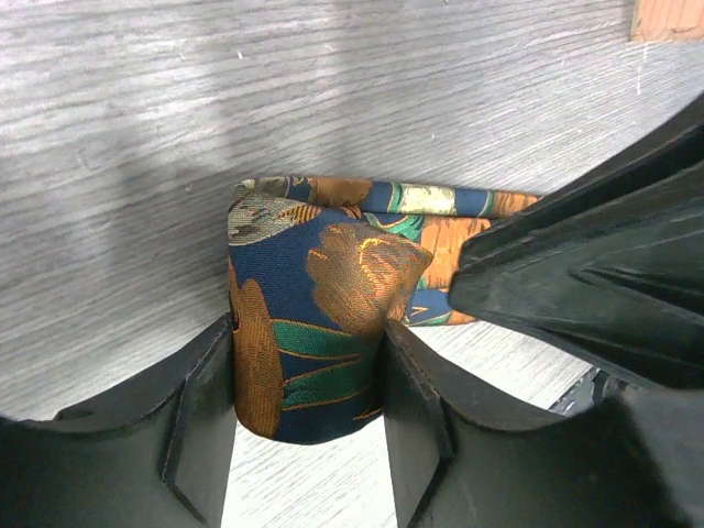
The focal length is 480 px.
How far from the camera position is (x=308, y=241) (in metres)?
0.111

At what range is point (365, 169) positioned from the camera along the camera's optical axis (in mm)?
188

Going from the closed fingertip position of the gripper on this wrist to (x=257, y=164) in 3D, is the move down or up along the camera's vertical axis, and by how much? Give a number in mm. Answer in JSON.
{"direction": "up", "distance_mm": 52}

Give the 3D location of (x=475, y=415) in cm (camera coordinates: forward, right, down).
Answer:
(6.9, 1.7, 2.2)

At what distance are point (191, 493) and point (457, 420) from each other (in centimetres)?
5.1

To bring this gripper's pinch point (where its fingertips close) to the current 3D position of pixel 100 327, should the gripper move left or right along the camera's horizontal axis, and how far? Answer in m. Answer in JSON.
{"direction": "left", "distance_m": 0.060}

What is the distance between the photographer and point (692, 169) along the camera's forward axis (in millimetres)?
113

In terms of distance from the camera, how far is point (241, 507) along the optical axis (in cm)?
19.6

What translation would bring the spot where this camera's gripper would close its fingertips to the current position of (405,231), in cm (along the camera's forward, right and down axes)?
(5.1, 3.5, -3.2)

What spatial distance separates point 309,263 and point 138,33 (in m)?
0.076

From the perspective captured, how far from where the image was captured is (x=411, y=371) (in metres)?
0.097

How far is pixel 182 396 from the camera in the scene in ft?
0.266

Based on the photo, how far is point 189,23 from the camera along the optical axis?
12.8cm

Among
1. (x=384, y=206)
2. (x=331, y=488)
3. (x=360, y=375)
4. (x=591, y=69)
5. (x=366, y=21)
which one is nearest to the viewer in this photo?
(x=360, y=375)

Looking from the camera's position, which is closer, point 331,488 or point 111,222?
point 111,222

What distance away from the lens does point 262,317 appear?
0.367 feet

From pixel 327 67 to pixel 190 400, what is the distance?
12.2 centimetres

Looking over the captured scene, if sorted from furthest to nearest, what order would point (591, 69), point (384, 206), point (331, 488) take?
point (591, 69) > point (331, 488) > point (384, 206)

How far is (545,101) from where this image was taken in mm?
261

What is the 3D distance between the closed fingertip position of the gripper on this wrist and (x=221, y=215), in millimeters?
45

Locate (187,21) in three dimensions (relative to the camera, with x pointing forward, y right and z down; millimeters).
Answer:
(127, -45, -67)

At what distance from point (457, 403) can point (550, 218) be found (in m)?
0.087

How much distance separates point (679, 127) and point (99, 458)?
0.152 m

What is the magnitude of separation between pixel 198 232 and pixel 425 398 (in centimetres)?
9.4

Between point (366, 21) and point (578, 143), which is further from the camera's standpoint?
point (578, 143)

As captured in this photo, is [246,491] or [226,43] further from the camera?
[246,491]

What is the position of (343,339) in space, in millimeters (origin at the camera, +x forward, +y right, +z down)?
(113, -2, 18)
